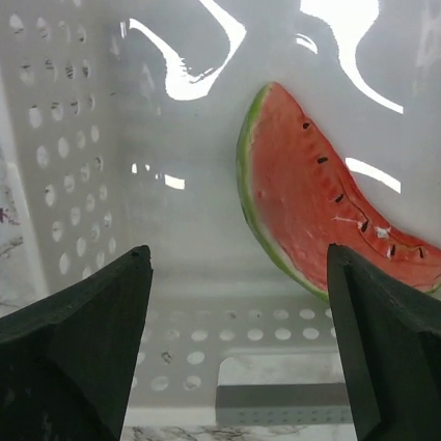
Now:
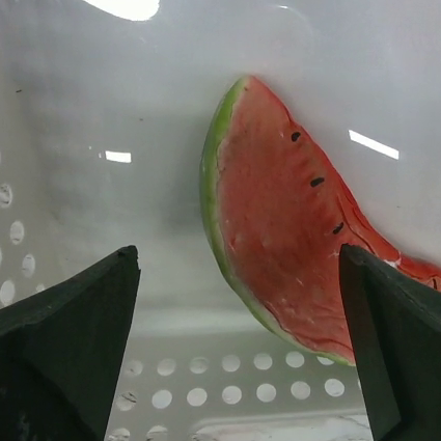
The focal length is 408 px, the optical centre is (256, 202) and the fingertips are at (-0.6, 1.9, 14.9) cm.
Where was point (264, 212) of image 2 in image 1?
[283, 178]
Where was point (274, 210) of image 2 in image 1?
[290, 178]
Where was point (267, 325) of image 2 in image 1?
[282, 265]
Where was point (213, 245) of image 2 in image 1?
[243, 197]
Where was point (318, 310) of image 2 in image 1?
[322, 258]
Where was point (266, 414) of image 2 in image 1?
[282, 348]
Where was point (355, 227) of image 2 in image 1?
[352, 198]
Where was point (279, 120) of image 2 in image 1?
[294, 113]
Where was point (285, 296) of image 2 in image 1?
[298, 243]
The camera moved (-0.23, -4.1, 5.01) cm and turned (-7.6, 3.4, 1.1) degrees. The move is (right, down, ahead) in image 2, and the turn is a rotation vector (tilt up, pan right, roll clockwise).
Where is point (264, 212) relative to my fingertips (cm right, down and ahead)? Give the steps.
In image 1: (283, 178)
Lens distortion: small
Corrected for the turn = (283, 178) rotated by (7.6, -3.4, -1.1) degrees = (258, 123)
Parallax in y = 123 - 212 = -89 px
Pixels from centre = 123 - 202 = -79 px
Depth = (focal length * move down - pixels from centre * move ahead) / parallax = (408 * (-4.1) - (-79) * 5.01) / (-89) = (-1672.8 - (-395.79)) / (-89) = -1277.01 / (-89) = 14.3 cm
Right of the camera = (x - centre x) * depth / focal length = (264 - 256) * 14.3 / 408 = 0.3 cm
Down from the camera = (y - centre y) * depth / focal length = (212 - 202) * 14.3 / 408 = 0.4 cm
From the fingertips = (right, down, depth) - fingertips = (0.3, 0.4, 14.3) - (-0.6, 1.9, 14.9) = (0.9, -1.5, -0.6) cm
If I closed now, would that point be between the fingertips? maybe
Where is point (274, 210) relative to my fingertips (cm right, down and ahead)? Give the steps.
In image 1: (290, 178)
Lens distortion: small
Corrected for the turn = (290, 178) rotated by (7.6, -3.4, -1.1) degrees = (265, 123)
Parallax in y = 123 - 210 = -87 px
Pixels from centre = 123 - 202 = -79 px
Depth = (focal length * move down - pixels from centre * move ahead) / parallax = (408 * (-4.1) - (-79) * 5.01) / (-87) = (-1672.8 - (-395.79)) / (-87) = -1277.01 / (-87) = 14.7 cm
Right of the camera = (x - centre x) * depth / focal length = (274 - 256) * 14.7 / 408 = 0.6 cm
Down from the camera = (y - centre y) * depth / focal length = (210 - 202) * 14.7 / 408 = 0.3 cm
From the fingertips = (right, down, depth) - fingertips = (0.6, 0.3, 14.7) - (-0.6, 1.9, 14.9) = (1.2, -1.6, -0.2) cm
If I closed now, would that point be between the fingertips? maybe
